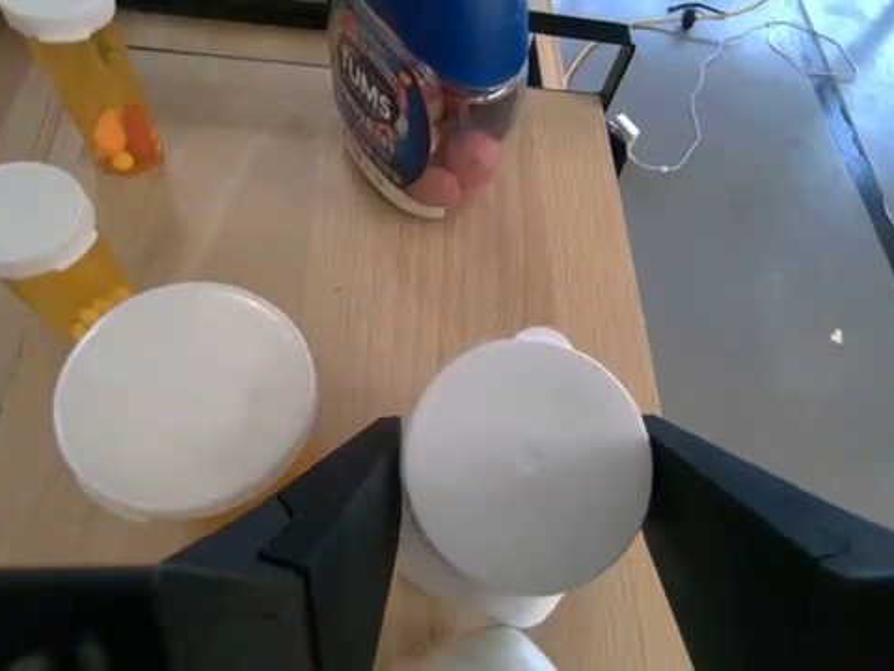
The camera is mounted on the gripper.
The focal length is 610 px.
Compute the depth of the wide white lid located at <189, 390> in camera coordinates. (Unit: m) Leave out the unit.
0.108

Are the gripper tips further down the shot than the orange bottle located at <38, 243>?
yes

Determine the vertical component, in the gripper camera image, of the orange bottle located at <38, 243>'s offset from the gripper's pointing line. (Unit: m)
up by 0.030

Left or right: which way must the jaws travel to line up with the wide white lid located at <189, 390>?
left

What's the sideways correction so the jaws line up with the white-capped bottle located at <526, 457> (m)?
left by 0.002

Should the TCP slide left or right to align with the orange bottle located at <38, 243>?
left

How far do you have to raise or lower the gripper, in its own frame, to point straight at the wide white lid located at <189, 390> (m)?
up by 0.009

